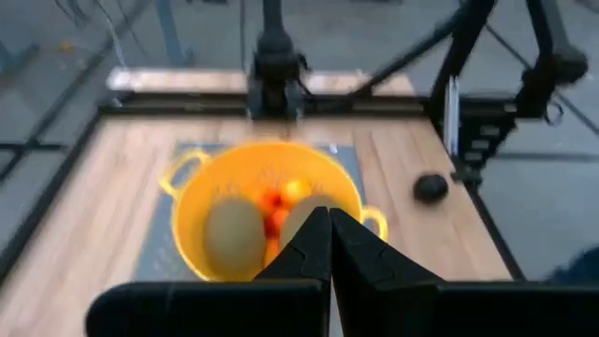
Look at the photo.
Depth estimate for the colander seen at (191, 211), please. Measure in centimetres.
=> Roughly 25.3 centimetres
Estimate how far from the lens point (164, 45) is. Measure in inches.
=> Roughly 98.1 inches
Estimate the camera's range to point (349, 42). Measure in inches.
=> Roughly 107.3 inches
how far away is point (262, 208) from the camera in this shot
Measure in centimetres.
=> Roughly 28.5 centimetres
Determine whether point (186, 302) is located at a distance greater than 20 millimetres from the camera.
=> Yes
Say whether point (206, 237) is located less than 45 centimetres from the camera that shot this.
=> Yes
